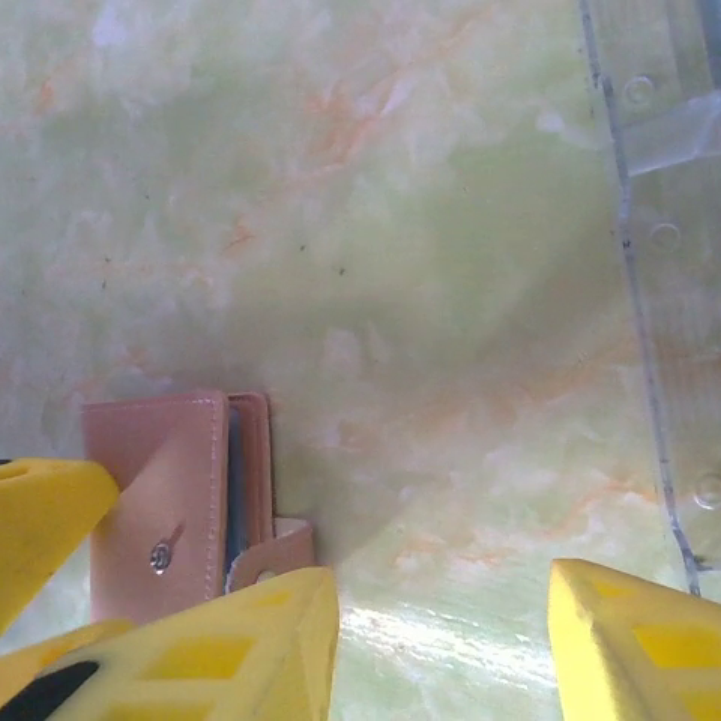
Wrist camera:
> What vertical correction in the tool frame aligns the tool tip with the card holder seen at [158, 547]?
down 6.3 centimetres
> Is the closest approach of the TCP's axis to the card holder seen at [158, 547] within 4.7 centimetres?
no
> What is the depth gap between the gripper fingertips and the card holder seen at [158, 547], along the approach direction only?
7.8 centimetres
